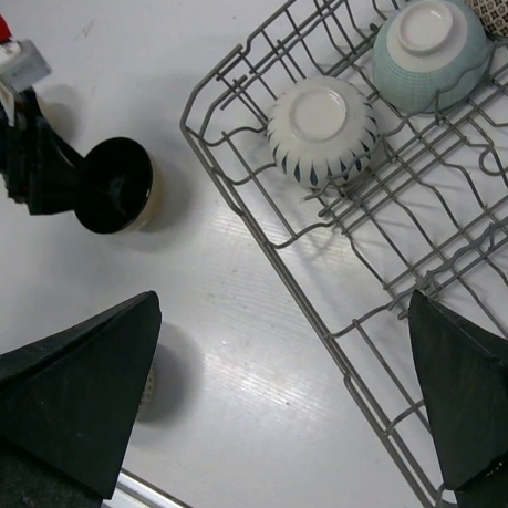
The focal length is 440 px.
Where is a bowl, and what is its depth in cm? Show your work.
Location: (433, 49)
Endpoints: (404, 9), (454, 104)
Size in pixels = sqrt((454 - 404)^2 + (104 - 9)^2) = 107 px
True size ≈ 9.8 cm
Depth = focal length * true size / size in pixels = 440 * 9.8 / 107 = 40.3 cm
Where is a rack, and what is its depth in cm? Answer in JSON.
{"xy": [496, 206], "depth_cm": 39.5}
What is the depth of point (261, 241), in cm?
39.2
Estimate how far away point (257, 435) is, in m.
0.439
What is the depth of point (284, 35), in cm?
51.3
